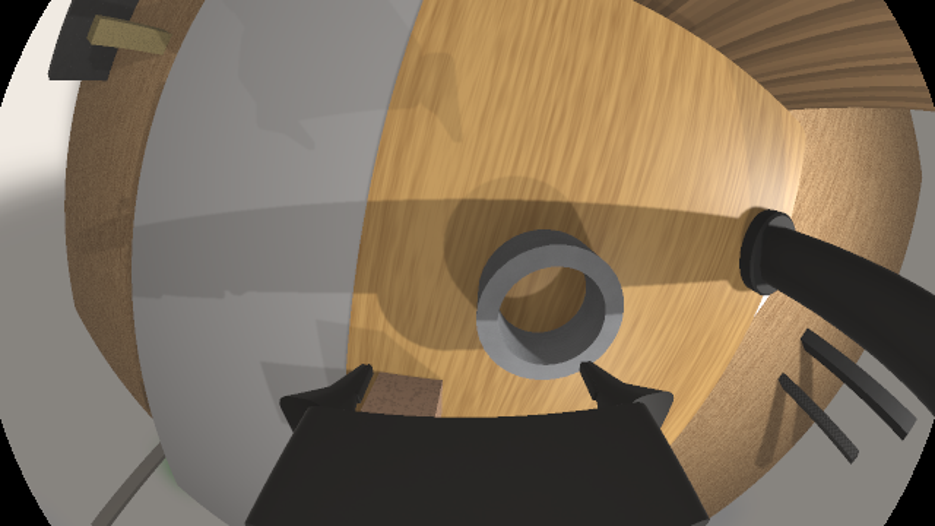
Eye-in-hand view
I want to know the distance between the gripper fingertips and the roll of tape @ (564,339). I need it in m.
Distance is 0.131 metres.
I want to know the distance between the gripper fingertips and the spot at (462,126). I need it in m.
Distance is 0.169 metres.
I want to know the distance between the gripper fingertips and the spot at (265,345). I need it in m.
Distance is 0.287 metres.
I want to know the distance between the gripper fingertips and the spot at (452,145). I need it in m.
Distance is 0.160 metres.
